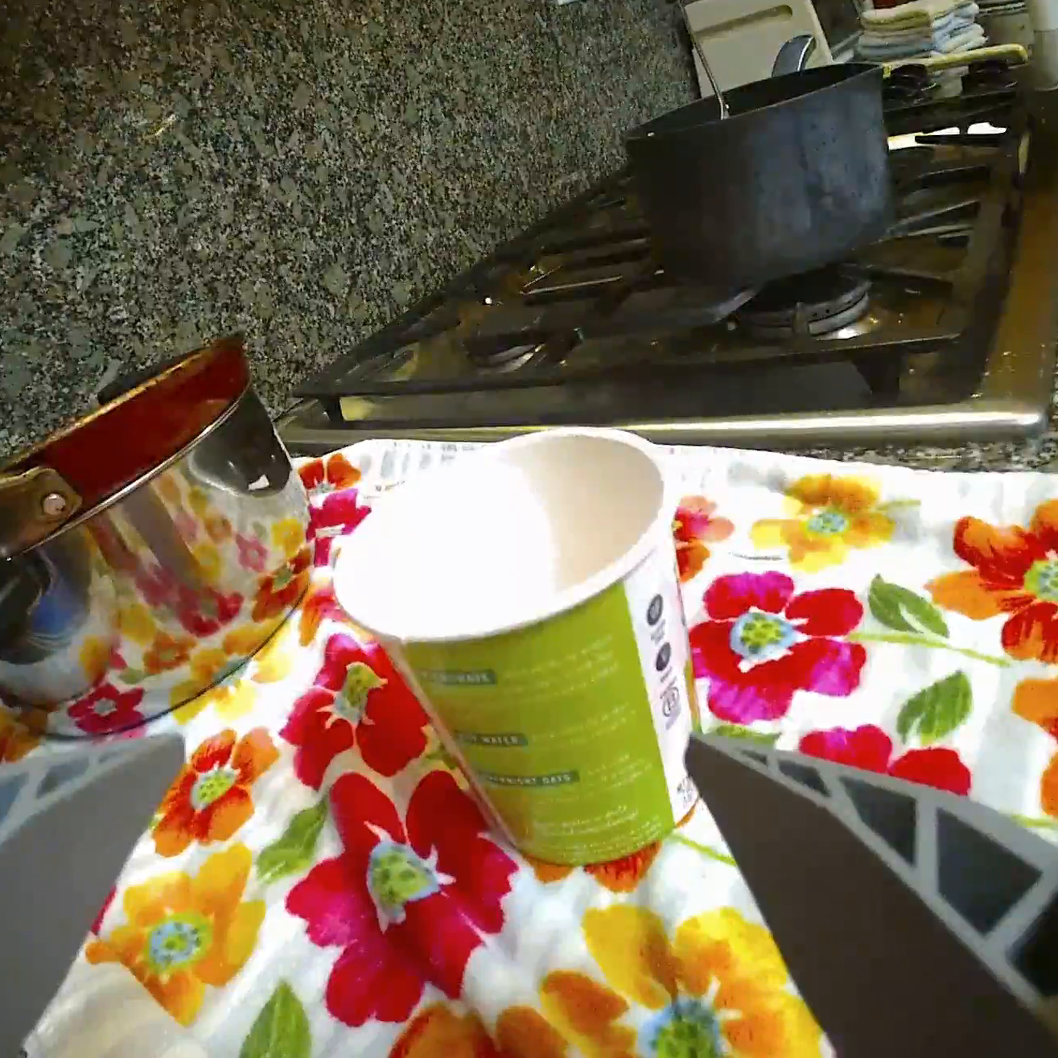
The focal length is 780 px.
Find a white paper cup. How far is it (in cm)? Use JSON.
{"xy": [529, 625], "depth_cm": 15.7}
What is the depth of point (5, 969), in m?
0.074
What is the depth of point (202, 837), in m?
0.270
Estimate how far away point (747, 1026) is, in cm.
15.4
